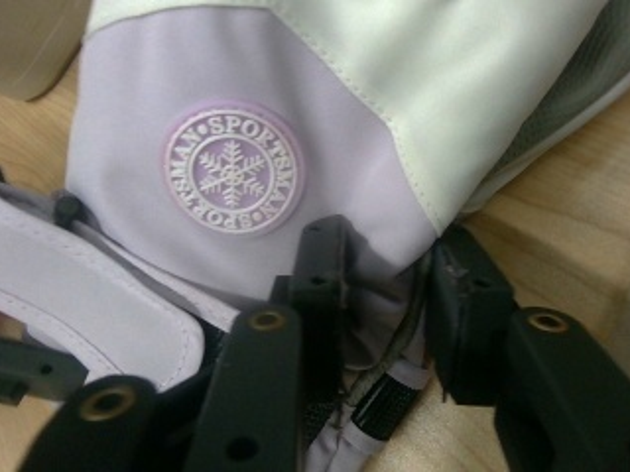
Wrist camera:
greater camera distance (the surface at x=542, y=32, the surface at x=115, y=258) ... the surface at x=115, y=258
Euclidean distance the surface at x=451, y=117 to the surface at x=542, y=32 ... 21 mm
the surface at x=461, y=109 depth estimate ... 83 mm
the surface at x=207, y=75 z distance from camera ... 90 mm
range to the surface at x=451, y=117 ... 84 mm
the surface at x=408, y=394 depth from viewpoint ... 98 mm
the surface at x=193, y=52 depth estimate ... 90 mm
